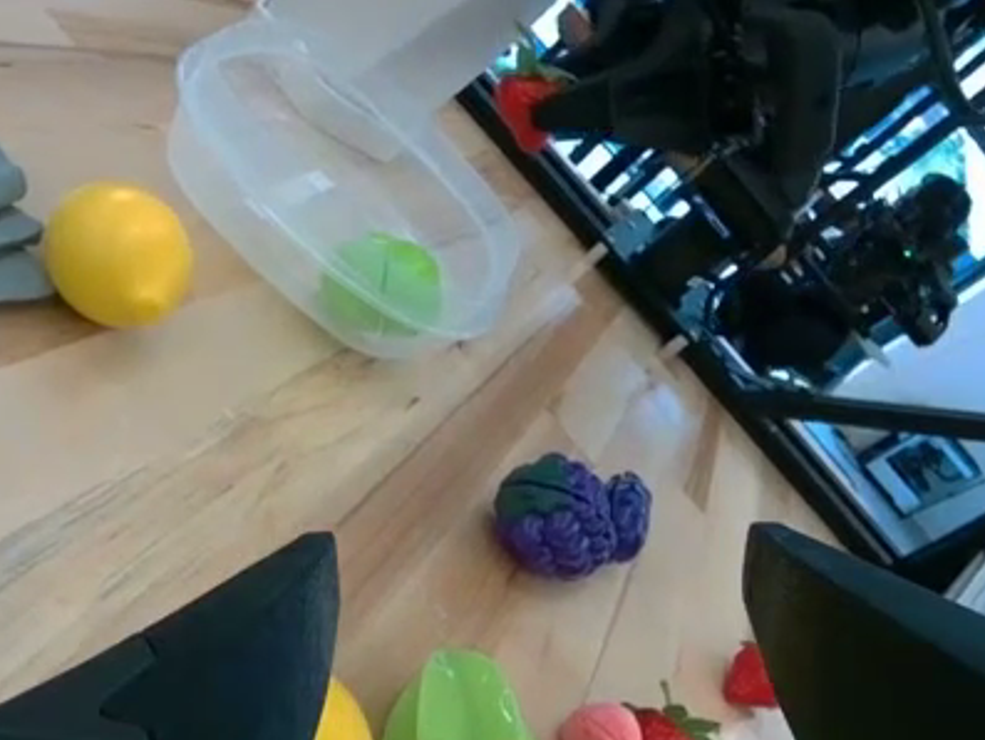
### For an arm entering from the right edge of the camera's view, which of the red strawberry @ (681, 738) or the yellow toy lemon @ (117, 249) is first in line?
the red strawberry

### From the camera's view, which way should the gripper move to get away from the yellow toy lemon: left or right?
right

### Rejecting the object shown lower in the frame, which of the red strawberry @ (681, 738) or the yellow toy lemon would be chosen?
the yellow toy lemon

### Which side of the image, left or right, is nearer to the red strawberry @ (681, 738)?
right

